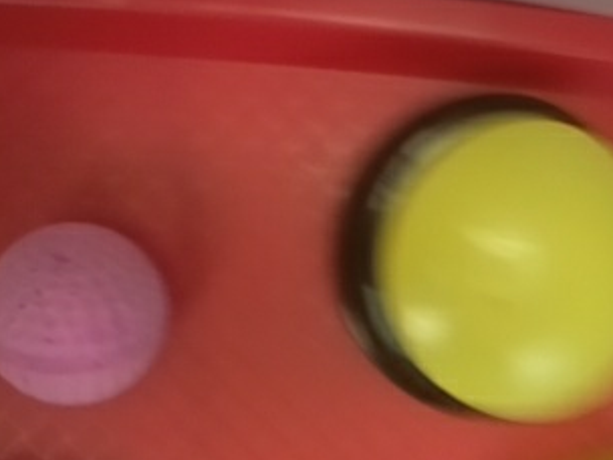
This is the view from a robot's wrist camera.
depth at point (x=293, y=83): 17.0 centimetres
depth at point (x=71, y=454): 17.7 centimetres
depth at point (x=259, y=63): 16.9 centimetres
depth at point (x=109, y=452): 17.8 centimetres
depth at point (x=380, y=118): 17.1 centimetres
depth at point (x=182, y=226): 17.2 centimetres
